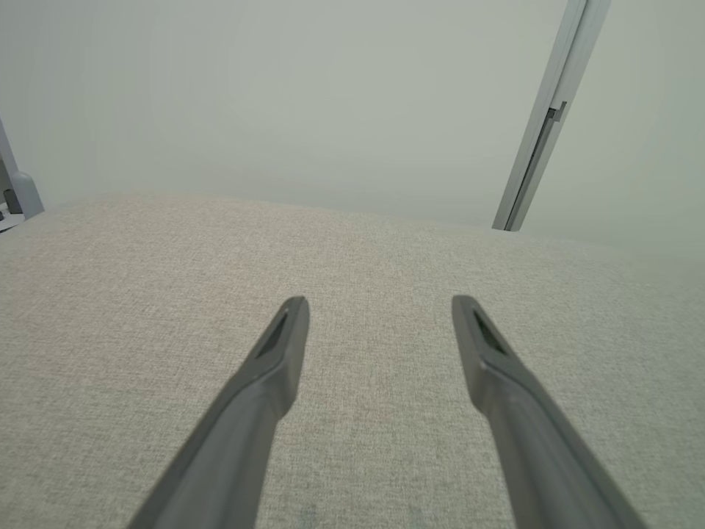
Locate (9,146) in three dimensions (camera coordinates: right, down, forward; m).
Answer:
(-0.660, -0.227, 0.736)

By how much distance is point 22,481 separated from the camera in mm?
164

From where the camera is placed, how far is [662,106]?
0.610 metres

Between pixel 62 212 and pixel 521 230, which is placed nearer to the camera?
pixel 62 212

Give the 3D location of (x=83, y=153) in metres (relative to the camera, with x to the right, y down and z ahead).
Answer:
(-0.516, -0.212, 0.736)

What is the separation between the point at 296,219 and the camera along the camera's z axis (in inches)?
16.52

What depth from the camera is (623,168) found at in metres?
0.675

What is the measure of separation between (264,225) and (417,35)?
1.453ft

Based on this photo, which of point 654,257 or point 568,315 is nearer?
point 568,315

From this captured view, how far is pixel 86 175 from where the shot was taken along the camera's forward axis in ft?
2.494

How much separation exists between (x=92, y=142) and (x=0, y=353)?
2.099ft

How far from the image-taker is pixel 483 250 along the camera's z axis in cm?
38.3

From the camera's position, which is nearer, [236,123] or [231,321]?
[231,321]

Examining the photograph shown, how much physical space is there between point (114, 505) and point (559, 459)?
7.36 inches

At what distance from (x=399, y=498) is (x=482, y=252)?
27.3 cm

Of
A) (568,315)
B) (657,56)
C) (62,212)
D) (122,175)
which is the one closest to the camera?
(568,315)

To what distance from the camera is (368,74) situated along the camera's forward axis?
2.074 ft

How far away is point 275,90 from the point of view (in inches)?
25.81

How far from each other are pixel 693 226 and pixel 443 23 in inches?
27.54

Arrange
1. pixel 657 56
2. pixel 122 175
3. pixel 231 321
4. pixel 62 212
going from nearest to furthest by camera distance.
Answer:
pixel 231 321 < pixel 62 212 < pixel 657 56 < pixel 122 175

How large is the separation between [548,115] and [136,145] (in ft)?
2.567

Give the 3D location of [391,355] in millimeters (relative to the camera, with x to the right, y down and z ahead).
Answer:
(26, 60, 233)

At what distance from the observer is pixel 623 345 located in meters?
0.256
